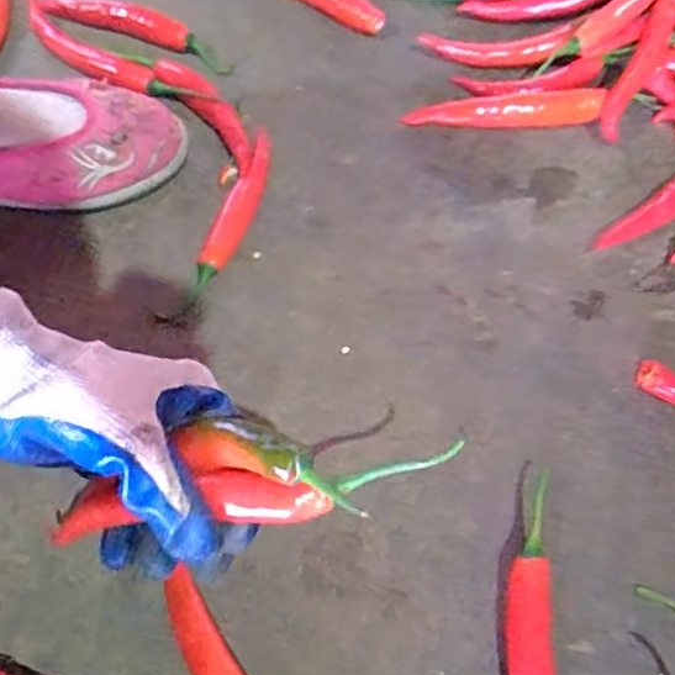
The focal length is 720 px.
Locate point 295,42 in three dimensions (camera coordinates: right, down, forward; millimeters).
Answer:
(-31, -221, 537)

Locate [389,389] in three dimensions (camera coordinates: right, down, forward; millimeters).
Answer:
(30, 29, 407)

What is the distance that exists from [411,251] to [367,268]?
1.24 inches

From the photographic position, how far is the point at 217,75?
51.2 centimetres

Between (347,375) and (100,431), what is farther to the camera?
(347,375)

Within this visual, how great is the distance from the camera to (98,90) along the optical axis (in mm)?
456

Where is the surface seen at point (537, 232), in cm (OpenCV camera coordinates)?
(12.9, -6.8, 45.9)

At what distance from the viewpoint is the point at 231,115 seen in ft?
1.554

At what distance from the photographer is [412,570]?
14.21 inches

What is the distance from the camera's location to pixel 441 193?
475mm

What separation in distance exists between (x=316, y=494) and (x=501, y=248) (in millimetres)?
223

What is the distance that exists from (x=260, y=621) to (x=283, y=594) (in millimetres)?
16

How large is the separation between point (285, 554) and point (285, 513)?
67 mm

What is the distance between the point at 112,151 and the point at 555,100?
0.296 m

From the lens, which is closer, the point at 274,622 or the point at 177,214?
the point at 274,622

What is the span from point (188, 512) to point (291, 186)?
0.836 ft

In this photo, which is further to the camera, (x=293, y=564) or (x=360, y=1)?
(x=360, y=1)

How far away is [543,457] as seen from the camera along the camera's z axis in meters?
0.388

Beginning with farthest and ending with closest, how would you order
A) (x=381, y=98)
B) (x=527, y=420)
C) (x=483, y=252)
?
1. (x=381, y=98)
2. (x=483, y=252)
3. (x=527, y=420)

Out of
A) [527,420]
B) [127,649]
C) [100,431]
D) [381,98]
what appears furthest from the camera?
[381,98]

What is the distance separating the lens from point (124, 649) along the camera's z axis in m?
0.341

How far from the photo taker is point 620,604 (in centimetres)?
35.0

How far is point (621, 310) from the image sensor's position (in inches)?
17.04
